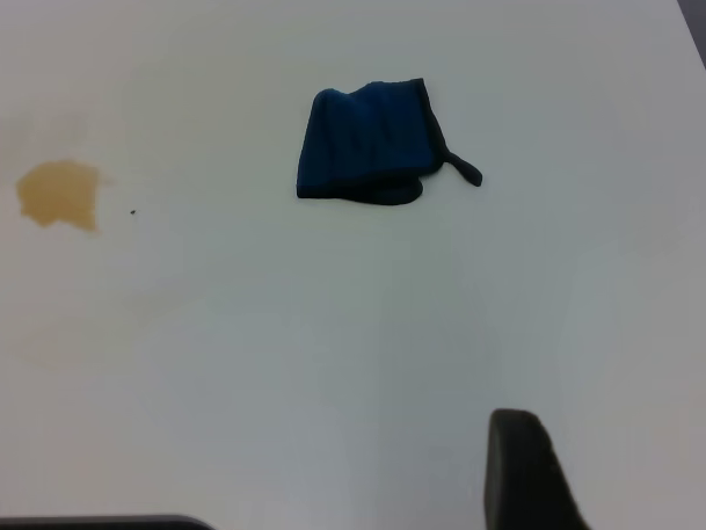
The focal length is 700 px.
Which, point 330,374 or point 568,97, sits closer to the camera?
point 330,374

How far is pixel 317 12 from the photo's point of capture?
2.353 ft

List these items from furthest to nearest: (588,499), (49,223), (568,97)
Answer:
(568,97)
(49,223)
(588,499)

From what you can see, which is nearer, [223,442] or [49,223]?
[223,442]

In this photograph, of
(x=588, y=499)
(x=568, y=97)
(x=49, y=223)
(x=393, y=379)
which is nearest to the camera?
(x=588, y=499)

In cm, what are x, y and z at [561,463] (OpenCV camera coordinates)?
(13.7, 13.0, 46.7)

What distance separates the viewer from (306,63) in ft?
2.222

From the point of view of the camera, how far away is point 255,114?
2.108 feet

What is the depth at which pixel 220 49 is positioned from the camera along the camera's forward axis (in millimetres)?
690

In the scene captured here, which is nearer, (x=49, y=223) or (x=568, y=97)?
(x=49, y=223)

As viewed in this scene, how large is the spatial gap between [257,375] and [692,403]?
0.301m

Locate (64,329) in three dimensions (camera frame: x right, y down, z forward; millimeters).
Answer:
(-215, 49, 529)

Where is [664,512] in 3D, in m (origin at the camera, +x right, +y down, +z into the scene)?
(0.196, 0.156, 0.449)

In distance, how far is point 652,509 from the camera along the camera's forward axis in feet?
1.476

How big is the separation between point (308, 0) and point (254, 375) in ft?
1.365

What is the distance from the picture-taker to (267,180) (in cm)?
60.1

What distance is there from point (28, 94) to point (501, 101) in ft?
1.435

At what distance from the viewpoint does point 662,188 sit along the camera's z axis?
1.928 ft

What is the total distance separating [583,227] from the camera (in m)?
0.568

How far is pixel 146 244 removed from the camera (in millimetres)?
569

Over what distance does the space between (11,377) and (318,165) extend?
28.6 cm

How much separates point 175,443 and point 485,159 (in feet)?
1.118

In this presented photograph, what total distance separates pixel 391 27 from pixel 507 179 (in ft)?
0.708
